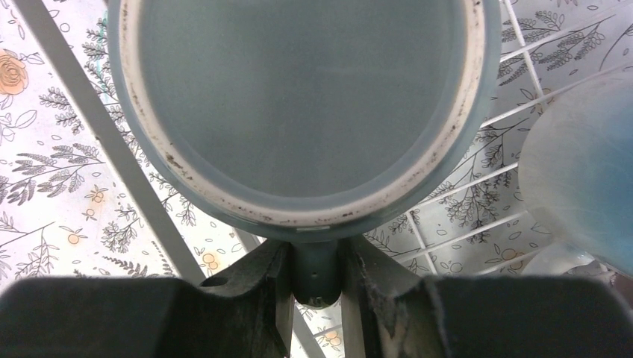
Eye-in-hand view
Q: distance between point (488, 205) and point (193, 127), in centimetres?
20 cm.
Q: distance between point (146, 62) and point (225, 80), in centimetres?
2 cm.
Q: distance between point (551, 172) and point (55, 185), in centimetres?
31 cm.
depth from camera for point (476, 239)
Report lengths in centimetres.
22 cm.
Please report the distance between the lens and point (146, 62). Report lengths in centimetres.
8 cm.
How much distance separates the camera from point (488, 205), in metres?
0.22 m.
